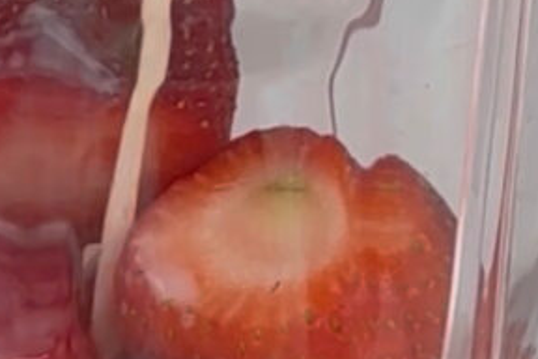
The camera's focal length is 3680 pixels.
- What's the depth of the red strawberry at [294, 290] in this frame?
(A) 208 mm
(B) 373 mm
- B
- If I'm looking through this camera, how far away is pixel [8, 247]?
(A) 702 mm
(B) 1312 mm
(C) 201 mm
(D) 375 mm
- D
- Estimate the true distance between the red strawberry at [294, 290] and pixel [120, 215]. Answer in mm.
- 20 mm
- how far away is pixel [157, 262] from the camera in this shot
(A) 1487 mm
(B) 376 mm
(C) 748 mm
(D) 189 mm
- B
- What is the distance between the camera and pixel [120, 215]?
(A) 91 mm
(B) 236 mm
(C) 147 mm
(D) 380 mm
- D
